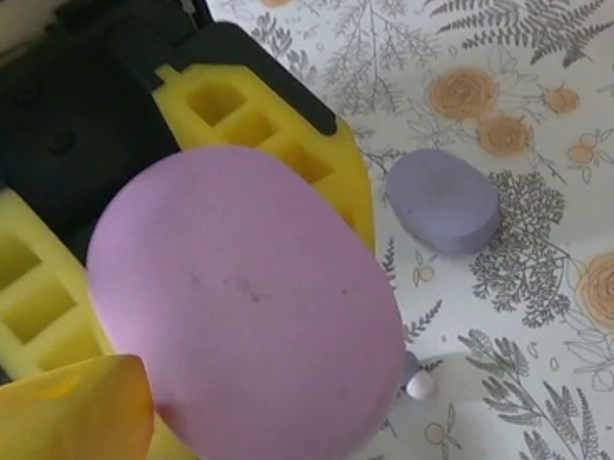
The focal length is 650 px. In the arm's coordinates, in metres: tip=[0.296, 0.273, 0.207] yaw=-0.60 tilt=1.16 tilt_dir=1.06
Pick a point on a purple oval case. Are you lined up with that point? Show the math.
Purple oval case: pixel (257, 310)
Going straight down, the gripper lands at: (409, 399)
Offset right in the picture ~ -0.022 m
Offset up in the picture ~ 0.011 m
Picture right, in the arm's axes = (cos(yaw), sin(yaw)) = (cos(-0.60), sin(-0.60)) = (0.825, -0.565)
Picture up, in the arm's axes = (-sin(yaw), cos(yaw)) = (0.565, 0.825)
Move = offset right * picture right + offset up * picture up = -0.022 * (0.825, -0.565) + 0.011 * (0.565, 0.825) = (-0.012, 0.022) m
Goal = tip + move = (0.296, 0.273) + (-0.012, 0.022) = (0.284, 0.295) m
Length of the move = sqrt((-0.012)**2 + 0.022**2) = 0.025 m
Lined up (within 0.02 m)? 0.025 >= 0.02, so no
